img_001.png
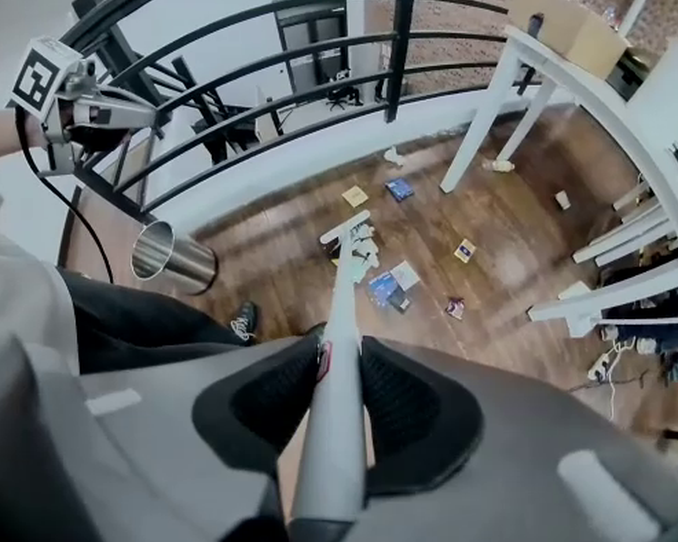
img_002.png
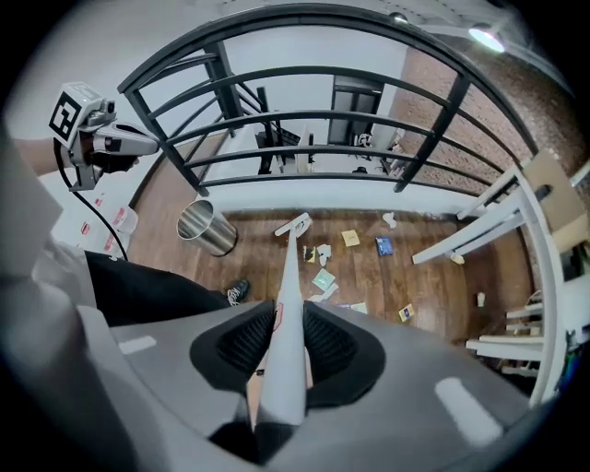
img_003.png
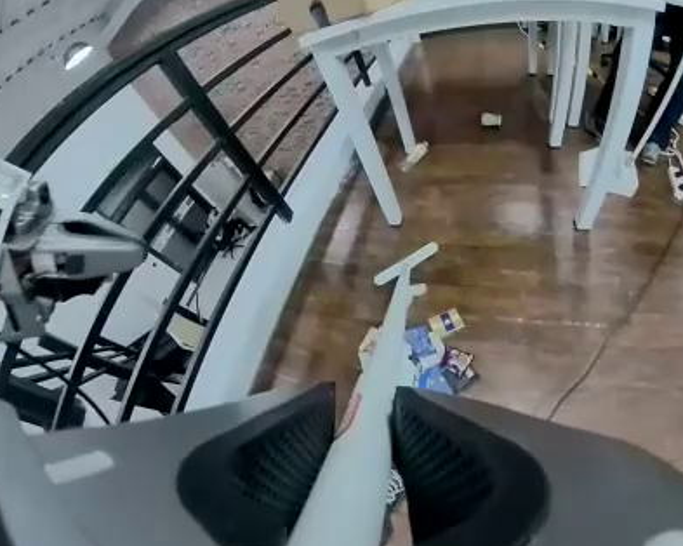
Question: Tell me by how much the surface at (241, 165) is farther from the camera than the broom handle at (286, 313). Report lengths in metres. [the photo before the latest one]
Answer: 1.216 m

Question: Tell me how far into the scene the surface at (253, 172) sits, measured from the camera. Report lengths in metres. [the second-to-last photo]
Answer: 1.722 m

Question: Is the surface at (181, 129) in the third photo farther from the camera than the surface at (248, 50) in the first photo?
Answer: yep

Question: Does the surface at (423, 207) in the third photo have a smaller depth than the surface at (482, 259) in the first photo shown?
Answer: nope

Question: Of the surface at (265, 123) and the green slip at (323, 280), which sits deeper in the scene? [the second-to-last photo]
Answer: the surface at (265, 123)

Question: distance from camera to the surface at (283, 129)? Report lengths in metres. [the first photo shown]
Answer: 4.409 m

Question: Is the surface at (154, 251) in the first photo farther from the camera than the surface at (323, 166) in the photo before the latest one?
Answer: nope

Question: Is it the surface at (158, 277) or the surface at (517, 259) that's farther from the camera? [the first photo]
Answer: the surface at (517, 259)

